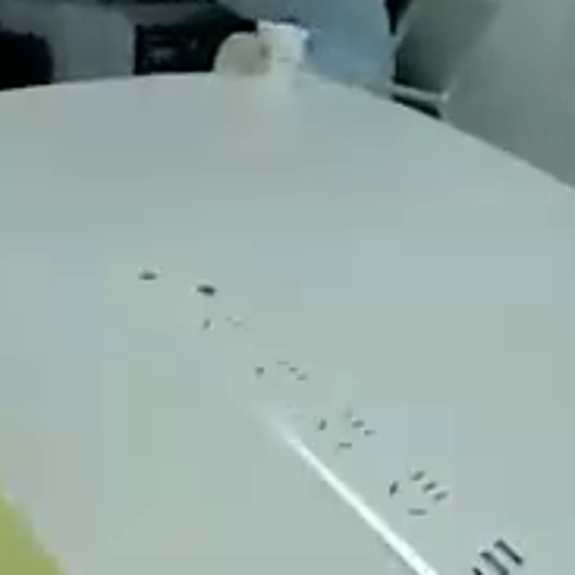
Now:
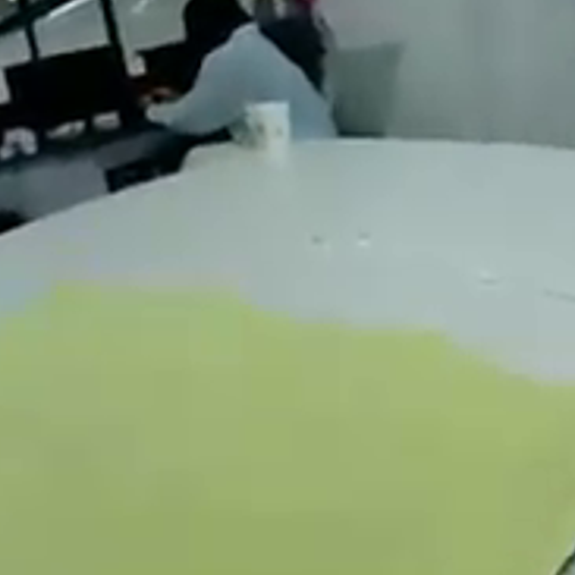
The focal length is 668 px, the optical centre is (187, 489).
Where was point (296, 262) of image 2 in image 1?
[94, 298]
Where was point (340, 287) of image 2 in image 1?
[93, 377]
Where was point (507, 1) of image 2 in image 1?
out of view
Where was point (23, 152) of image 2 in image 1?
out of view
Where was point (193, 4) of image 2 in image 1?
out of view
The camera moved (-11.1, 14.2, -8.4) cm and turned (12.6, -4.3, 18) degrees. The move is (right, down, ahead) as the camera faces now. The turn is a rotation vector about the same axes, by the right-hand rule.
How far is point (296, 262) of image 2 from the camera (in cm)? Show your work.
In image 1: (94, 298)
Lens distortion: too large to triangulate
Estimated depth ≈ 42.2 cm
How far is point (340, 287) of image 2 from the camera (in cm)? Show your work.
In image 1: (93, 377)
Lens distortion: too large to triangulate
Estimated depth ≈ 36.8 cm
